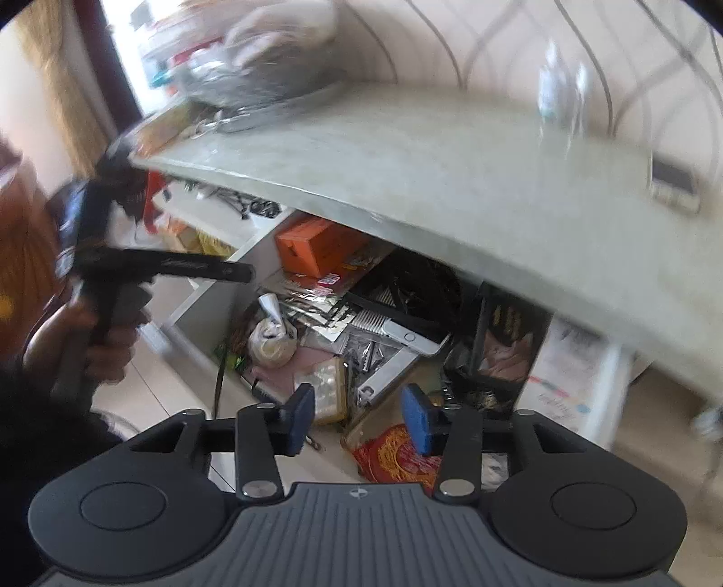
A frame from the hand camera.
**Question:** How far off is the spot at pixel (570, 244) from whoever took this picture? In inches, please.
**Answer:** 9.7

**Question:** 1 inch: is the spot at pixel (391, 565) farther than that from the camera?
**Answer:** yes

**Question:** Along the viewing direction, how far away is the spot at pixel (519, 104)? In inches, please.
**Answer:** 16.9

**Question:** Camera distance of the spot at pixel (245, 205)? In inches, please.
**Answer:** 22.7

**Question:** Please report the distance between the lens and the spot at pixel (276, 58). In inches, please.
**Answer:** 15.9

